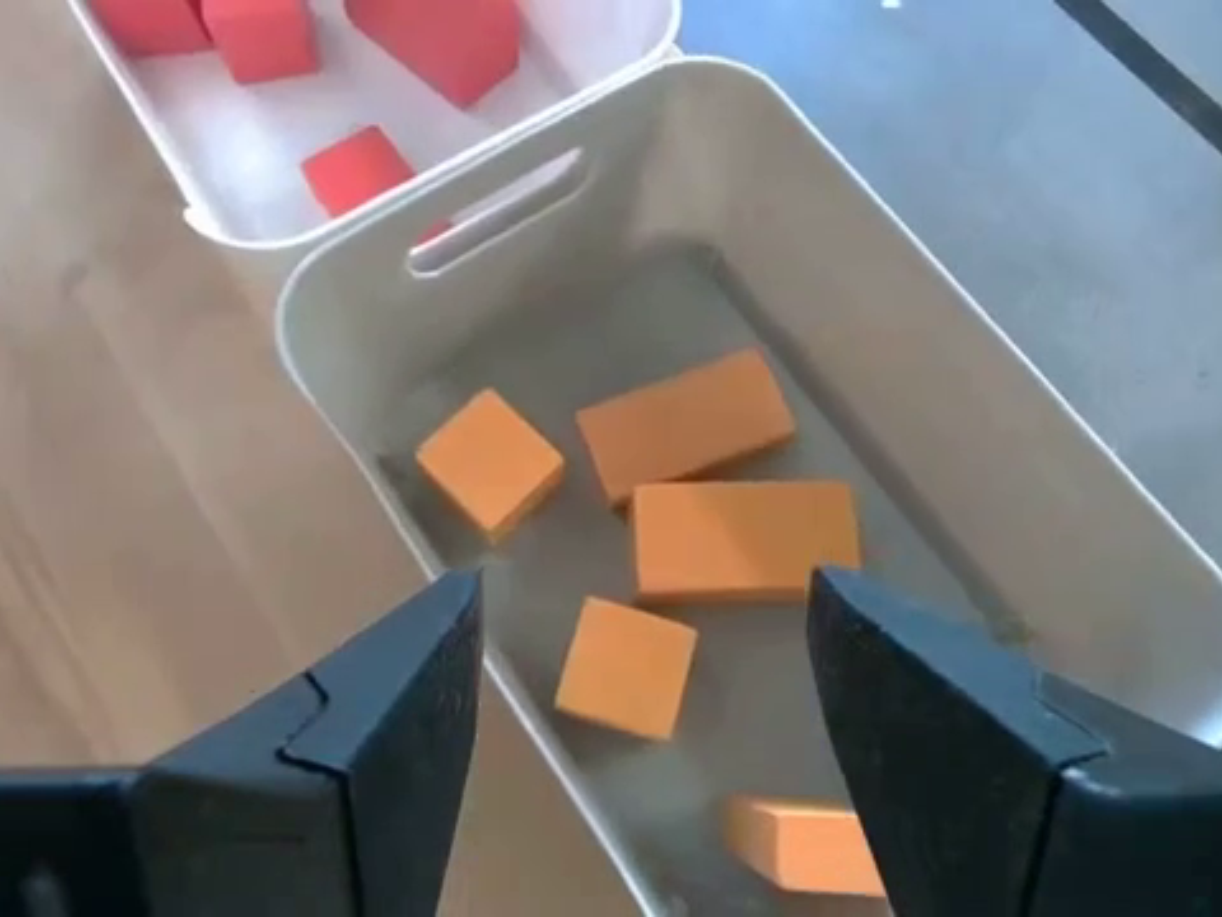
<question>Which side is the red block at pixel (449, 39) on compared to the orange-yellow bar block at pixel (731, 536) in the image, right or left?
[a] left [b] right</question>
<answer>[a] left</answer>
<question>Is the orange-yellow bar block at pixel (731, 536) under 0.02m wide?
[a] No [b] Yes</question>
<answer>[a] No</answer>
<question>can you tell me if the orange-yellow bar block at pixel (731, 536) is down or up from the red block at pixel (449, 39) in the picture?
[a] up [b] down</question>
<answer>[b] down</answer>
